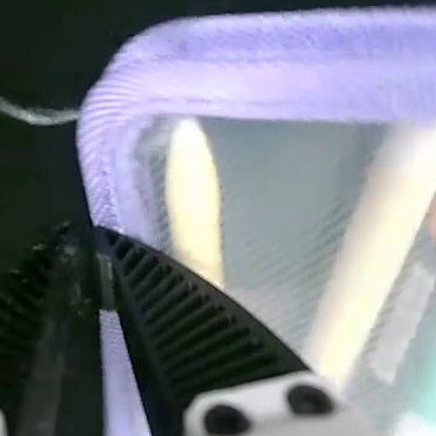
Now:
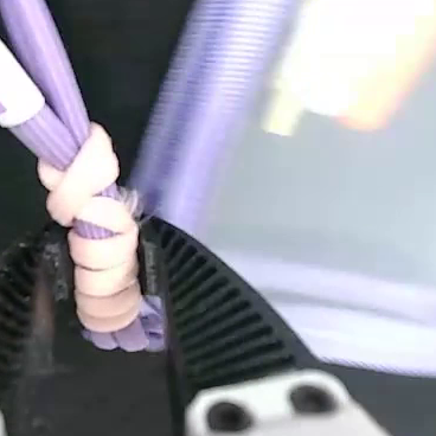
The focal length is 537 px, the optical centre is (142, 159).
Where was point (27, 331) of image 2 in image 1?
on the gripper
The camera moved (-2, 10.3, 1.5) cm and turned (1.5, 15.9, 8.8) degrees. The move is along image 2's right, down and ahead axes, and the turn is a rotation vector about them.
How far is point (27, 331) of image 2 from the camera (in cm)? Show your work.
In image 1: it moves with the camera, so can't triangulate
Depth ≈ 9.5 cm
